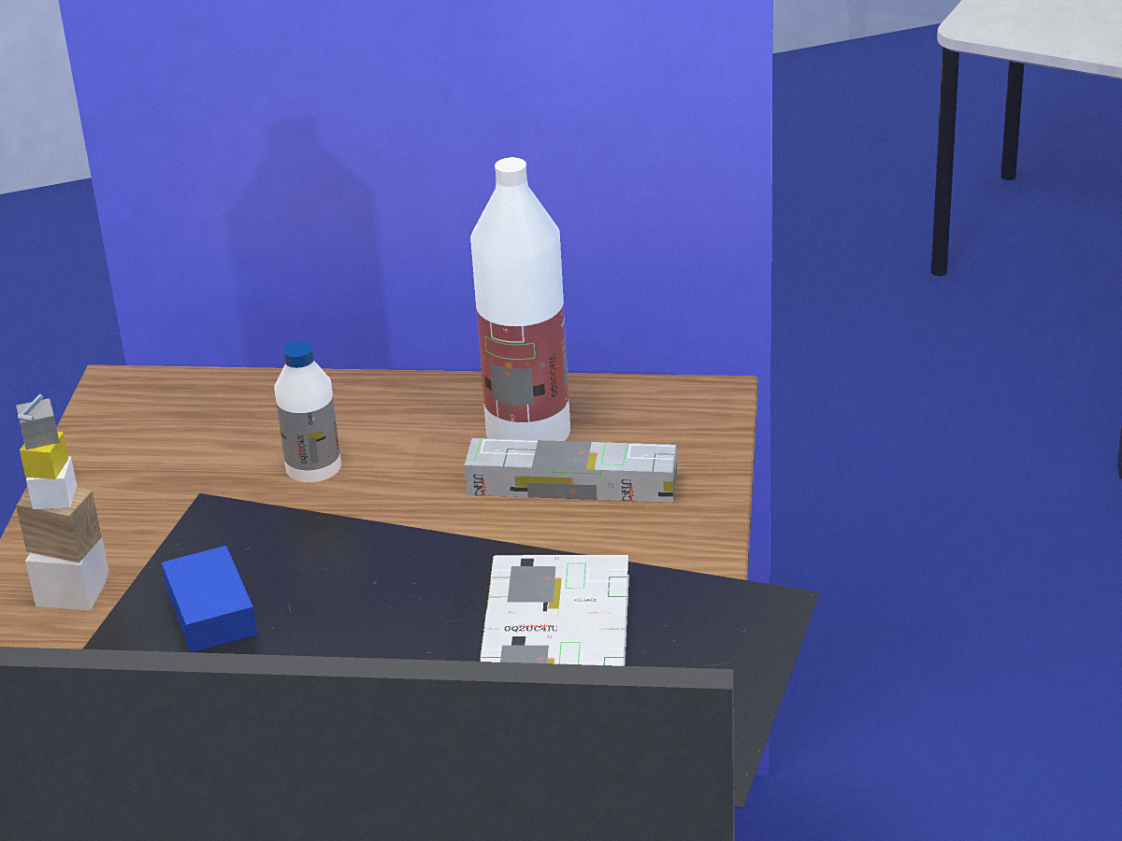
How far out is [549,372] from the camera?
226.6 cm

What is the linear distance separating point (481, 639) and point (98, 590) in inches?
14.91

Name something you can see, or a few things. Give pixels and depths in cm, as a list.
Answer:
- bottle [307, 416]: 224.4 cm

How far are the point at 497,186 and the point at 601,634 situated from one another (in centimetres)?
45.5

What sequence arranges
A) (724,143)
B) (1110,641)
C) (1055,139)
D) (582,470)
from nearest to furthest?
(582,470) < (724,143) < (1110,641) < (1055,139)

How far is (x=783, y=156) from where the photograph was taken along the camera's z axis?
4346 millimetres

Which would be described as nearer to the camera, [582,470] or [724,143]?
[582,470]

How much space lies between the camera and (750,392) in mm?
2386

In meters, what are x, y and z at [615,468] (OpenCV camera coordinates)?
(0.054, 0.047, 2.218)

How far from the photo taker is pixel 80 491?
2104 millimetres

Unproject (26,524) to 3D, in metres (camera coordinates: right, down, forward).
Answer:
(-0.498, 0.097, 2.101)

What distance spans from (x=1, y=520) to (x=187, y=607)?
1.504 m

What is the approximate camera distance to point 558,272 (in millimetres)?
2223

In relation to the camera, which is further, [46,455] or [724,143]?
[724,143]

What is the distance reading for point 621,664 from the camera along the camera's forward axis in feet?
6.539

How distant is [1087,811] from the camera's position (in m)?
2.854

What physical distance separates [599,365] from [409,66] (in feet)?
1.387

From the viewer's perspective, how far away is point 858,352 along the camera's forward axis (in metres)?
3.760
